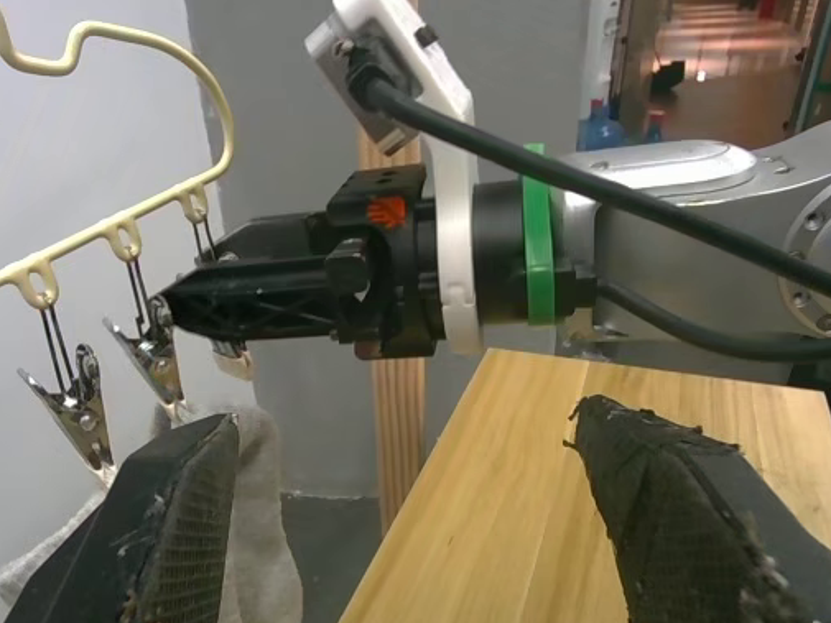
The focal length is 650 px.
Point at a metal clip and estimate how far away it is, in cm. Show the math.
Location: (89, 411)
Edge pixels: (51, 415), (99, 379)
Size in pixels = √((99 - 51)² + (415 - 379)²) = 60 px
Actual size ≈ 2.0 cm
Depth = focal length × actual size / size in pixels = 650 × 2.0 / 60 = 21.7 cm
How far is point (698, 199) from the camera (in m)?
0.181
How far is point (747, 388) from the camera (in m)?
0.524
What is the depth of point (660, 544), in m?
0.077
